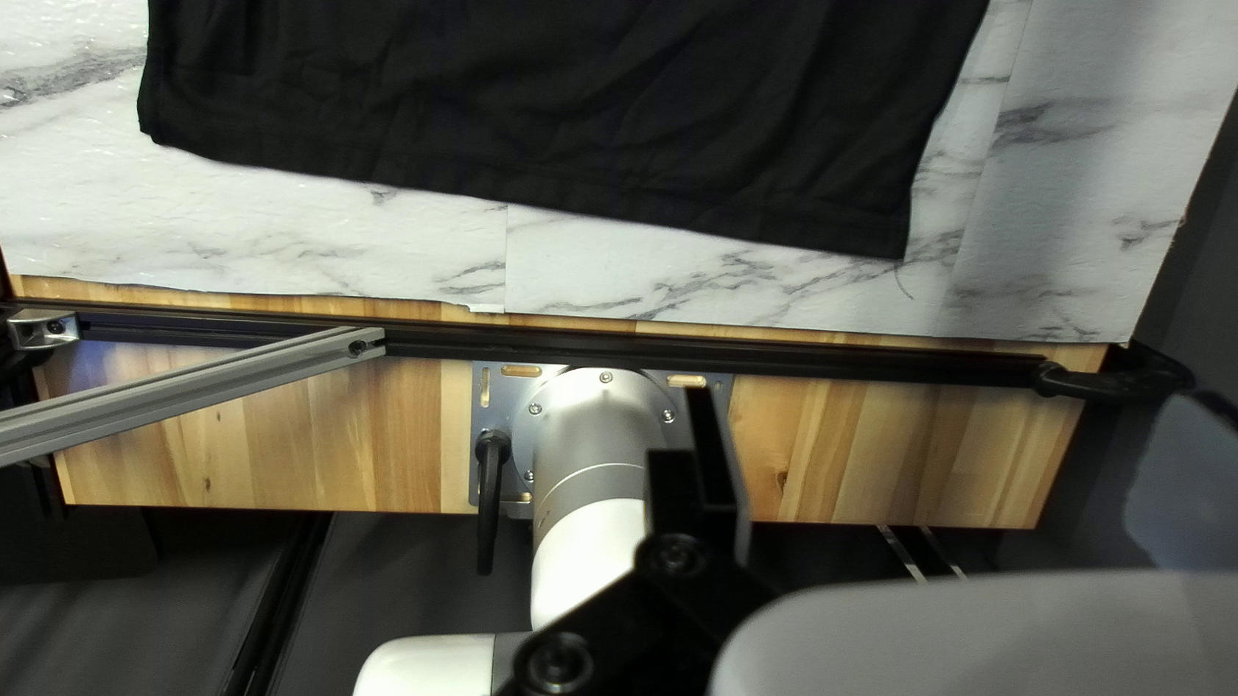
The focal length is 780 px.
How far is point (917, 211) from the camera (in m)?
0.517
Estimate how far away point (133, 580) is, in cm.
95.8
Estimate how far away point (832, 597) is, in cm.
7.9
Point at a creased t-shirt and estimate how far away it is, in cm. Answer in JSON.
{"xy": [721, 117], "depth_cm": 47.4}
